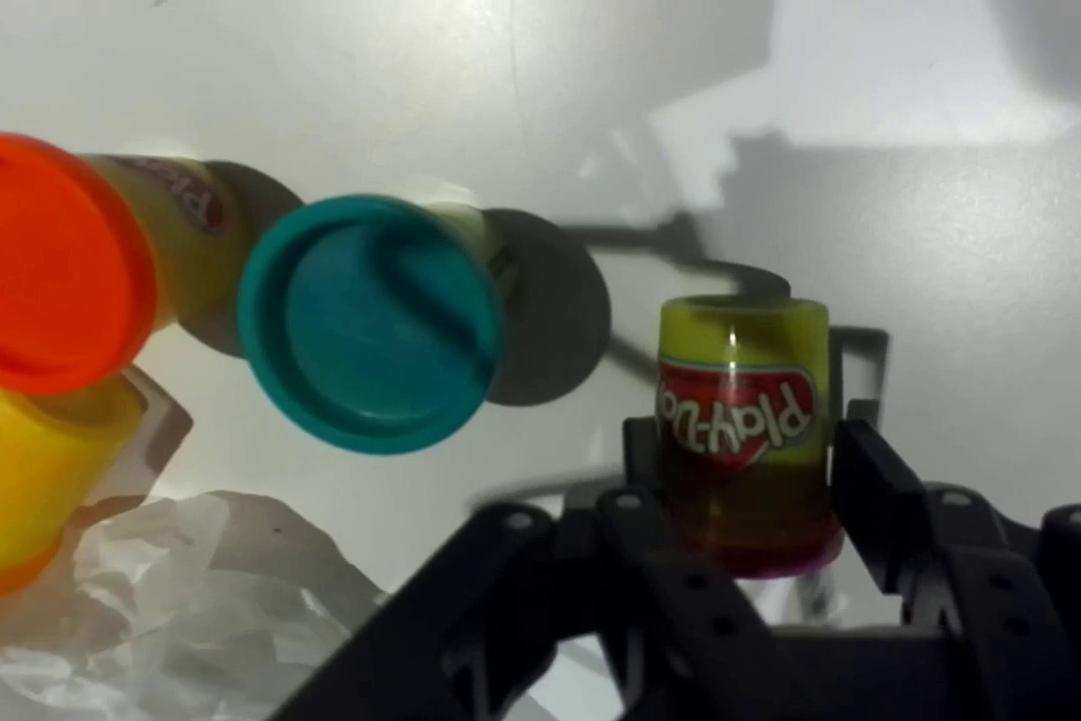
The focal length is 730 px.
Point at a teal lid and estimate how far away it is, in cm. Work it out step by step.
Location: (369, 303)
Opposite edges: (281, 220), (458, 428)
Size in the image = sqrt((458 - 281)^2 + (428 - 220)^2) = 273 px
Real size: about 5.1 cm
Depth = focal length * real size / size in the image = 730 * 5.1 / 273 = 13.6 cm
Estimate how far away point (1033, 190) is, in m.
0.17
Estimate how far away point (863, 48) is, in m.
0.17
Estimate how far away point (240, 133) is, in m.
0.18
